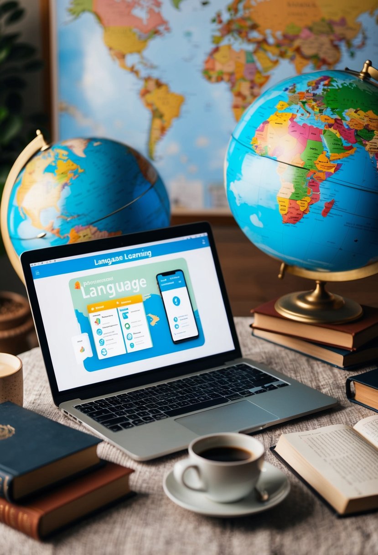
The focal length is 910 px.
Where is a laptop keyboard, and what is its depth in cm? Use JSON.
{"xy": [179, 396], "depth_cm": 112.2}
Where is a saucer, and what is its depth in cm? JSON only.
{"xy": [235, 508], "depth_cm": 90.2}
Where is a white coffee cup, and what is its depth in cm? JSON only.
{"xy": [222, 465], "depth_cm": 88.3}
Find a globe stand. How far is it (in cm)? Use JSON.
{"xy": [318, 306], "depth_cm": 132.4}
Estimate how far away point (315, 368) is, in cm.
126.6
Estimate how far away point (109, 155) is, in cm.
131.4
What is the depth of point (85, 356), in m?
1.122
